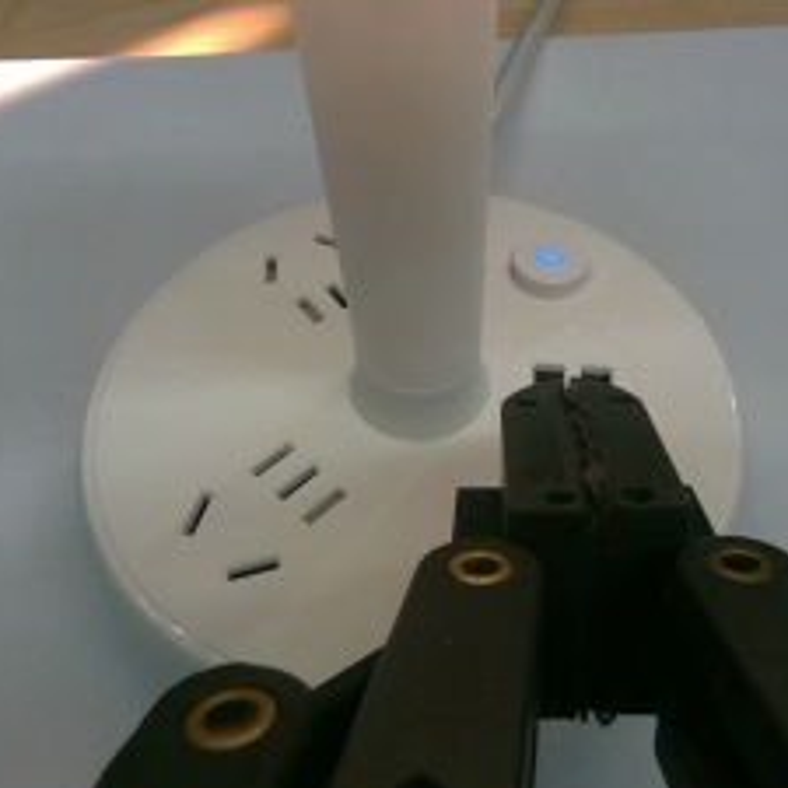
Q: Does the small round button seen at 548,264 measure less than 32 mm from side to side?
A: yep
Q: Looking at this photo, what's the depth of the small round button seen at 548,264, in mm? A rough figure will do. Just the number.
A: 153
